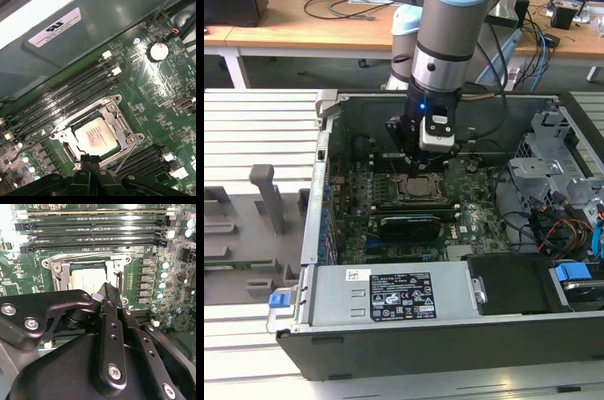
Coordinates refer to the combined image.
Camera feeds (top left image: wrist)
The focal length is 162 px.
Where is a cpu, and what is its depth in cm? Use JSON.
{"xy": [96, 137], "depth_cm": 19.7}
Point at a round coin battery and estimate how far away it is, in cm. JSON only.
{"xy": [158, 50], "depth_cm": 18.4}
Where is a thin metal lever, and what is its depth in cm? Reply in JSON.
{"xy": [126, 156], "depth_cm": 20.5}
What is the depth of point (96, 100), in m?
0.200
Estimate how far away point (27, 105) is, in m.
0.207
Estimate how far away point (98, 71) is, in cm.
19.3
